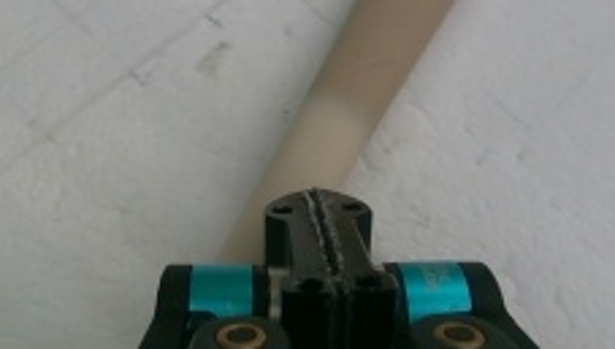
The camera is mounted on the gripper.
If I'm looking through this camera, how far away is the spot at pixel 41,252? Roughly is fine. Say it as you would aloud. -> Eleven centimetres
Which one is less deep in the scene, the pale handle at pixel 383,47 or the spot at pixel 318,274? -> The spot at pixel 318,274
Which has the larger distance to the camera, the spot at pixel 269,331 or the spot at pixel 418,239? -> The spot at pixel 418,239
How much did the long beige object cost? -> I can't tell its price from the photo.
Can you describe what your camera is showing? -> A black gripper with teal bands is in front of a long, pale beige rod-like object lying diagonally on a whitish, marked surface.
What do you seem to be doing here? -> Possibly reaching for a pale rod
